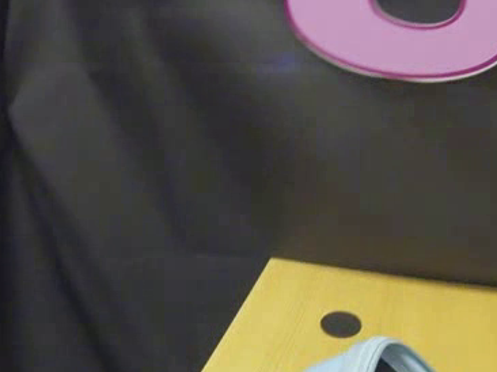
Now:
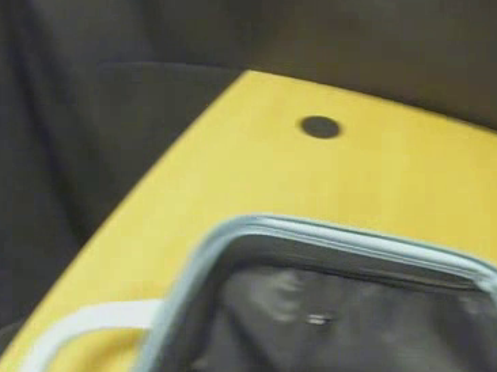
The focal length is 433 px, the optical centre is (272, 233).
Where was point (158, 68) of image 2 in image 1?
[186, 257]
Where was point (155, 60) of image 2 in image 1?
[183, 250]
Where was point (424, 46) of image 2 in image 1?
[430, 225]
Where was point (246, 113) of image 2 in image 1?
[273, 314]
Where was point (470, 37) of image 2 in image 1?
[472, 210]
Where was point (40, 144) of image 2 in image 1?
[81, 324]
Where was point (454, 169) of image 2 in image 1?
[467, 343]
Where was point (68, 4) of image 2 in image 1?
[95, 198]
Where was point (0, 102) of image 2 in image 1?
[40, 288]
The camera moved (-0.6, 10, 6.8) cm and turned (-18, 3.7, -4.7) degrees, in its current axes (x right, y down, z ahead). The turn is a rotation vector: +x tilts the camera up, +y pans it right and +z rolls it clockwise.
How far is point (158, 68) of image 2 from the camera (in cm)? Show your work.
In image 1: (186, 257)
Lens distortion: too large to triangulate
Estimated depth ≈ 60.6 cm
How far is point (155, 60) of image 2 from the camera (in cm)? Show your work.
In image 1: (183, 250)
Lens distortion: too large to triangulate
Estimated depth ≈ 59.8 cm
